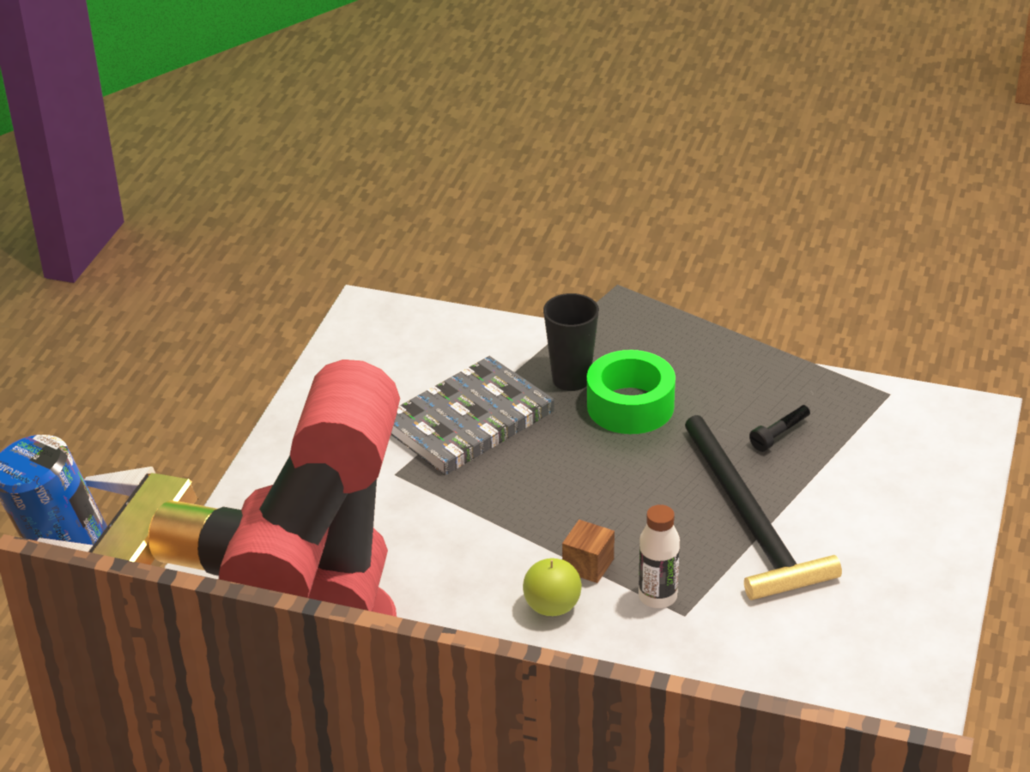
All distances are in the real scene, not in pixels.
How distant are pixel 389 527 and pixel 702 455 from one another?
1.302ft

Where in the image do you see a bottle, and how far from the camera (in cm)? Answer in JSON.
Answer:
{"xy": [658, 558], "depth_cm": 220.3}

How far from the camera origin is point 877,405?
99.46 inches

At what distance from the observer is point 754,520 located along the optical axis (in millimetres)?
2328

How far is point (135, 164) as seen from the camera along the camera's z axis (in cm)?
460.6

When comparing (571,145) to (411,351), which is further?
(571,145)

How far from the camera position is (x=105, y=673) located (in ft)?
6.601

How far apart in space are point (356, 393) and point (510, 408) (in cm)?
52.6

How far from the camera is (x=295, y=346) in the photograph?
4046mm

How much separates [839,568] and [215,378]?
6.467ft

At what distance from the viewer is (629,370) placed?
254.6cm

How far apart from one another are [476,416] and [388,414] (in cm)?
47.9

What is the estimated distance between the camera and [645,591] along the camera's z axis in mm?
2244

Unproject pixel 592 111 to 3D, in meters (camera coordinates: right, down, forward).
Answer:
(0.185, -0.657, 4.749)

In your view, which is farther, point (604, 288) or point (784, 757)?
point (604, 288)

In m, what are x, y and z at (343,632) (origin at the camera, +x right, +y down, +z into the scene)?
(-0.160, 0.231, 1.862)

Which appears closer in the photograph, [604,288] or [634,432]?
[634,432]

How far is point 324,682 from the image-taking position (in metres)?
1.915
